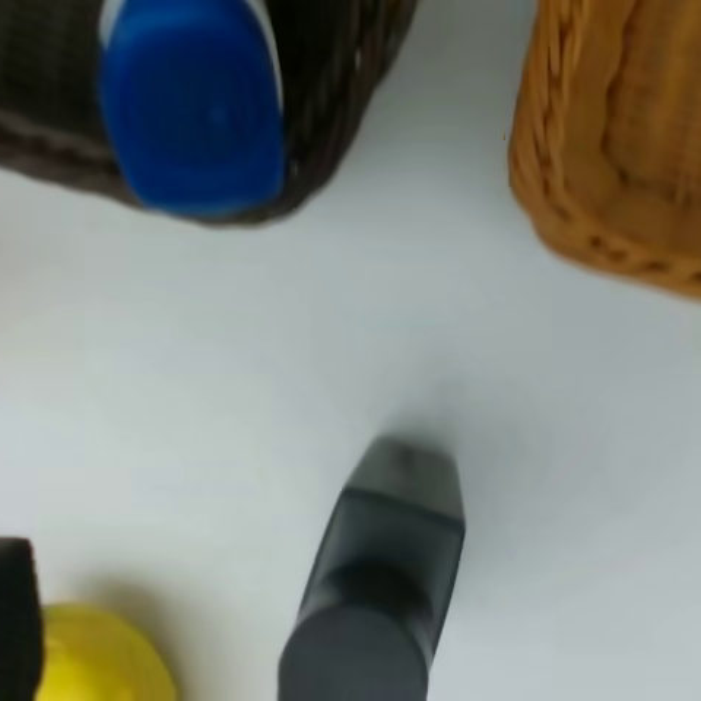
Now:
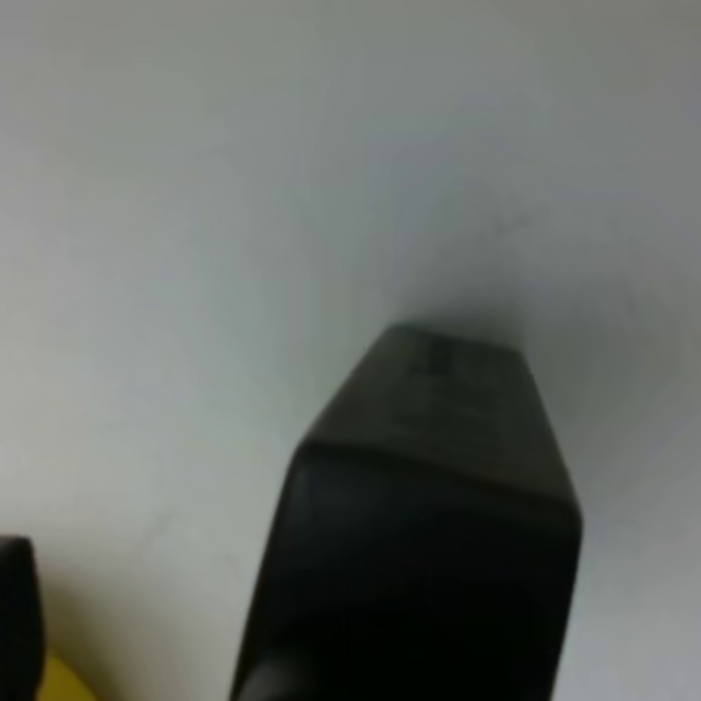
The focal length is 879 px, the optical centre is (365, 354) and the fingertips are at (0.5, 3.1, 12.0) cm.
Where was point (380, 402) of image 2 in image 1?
[375, 474]
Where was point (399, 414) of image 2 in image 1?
[387, 480]
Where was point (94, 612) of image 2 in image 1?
[165, 609]
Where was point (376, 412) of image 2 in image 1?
[374, 478]
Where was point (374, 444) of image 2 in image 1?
[375, 490]
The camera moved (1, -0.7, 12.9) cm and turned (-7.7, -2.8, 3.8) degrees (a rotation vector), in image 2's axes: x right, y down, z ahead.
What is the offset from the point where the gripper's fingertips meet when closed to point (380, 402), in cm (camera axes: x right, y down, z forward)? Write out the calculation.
Match in image 1: (375, 474)
Lens distortion: small
With the camera's turn undone = (375, 474) rotated by (7.7, 2.8, -3.8) degrees = (422, 353)
Parallax in y = 353 - 402 = -49 px
Pixels from centre = 353 - 354 = -1 px
Depth = (focal length · move down - pixels from centre · move ahead) / parallax = (879 · (-0.7) - (-1) · 12.9) / (-49) = (-615.3 - (-12.9)) / (-49) = -602.4 / (-49) = 12.3 cm
Right of the camera = (x - centre x) · depth / focal length = (380 - 365) · 12.3 / 879 = 0.2 cm
Down from the camera = (y - centre y) · depth / focal length = (402 - 354) · 12.3 / 879 = 0.7 cm
Offset = (right, down, depth) - fingertips = (0.2, 0.7, 12.3) - (0.5, 3.1, 12.0) = (-0.3, -2.4, 0.3) cm
If I closed now, would that point be between the fingertips? no
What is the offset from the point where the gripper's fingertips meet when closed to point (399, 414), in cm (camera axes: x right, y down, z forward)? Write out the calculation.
Match in image 1: (387, 480)
Lens distortion: small
With the camera's turn undone = (387, 480) rotated by (7.7, 2.8, -3.8) degrees = (434, 358)
Parallax in y = 358 - 414 = -56 px
Pixels from centre = 358 - 354 = 4 px
Depth = (focal length · move down - pixels from centre · move ahead) / parallax = (879 · (-0.7) - 4 · 12.9) / (-56) = (-615.3 - 51.6) / (-56) = -666.9 / (-56) = 11.9 cm
Right of the camera = (x - centre x) · depth / focal length = (399 - 365) · 11.9 / 879 = 0.5 cm
Down from the camera = (y - centre y) · depth / focal length = (414 - 354) · 11.9 / 879 = 0.8 cm
Offset = (right, down, depth) - fingertips = (0.5, 0.8, 11.9) - (0.5, 3.1, 12.0) = (0.0, -2.3, -0.1) cm
If I closed now, would that point be between the fingertips? no
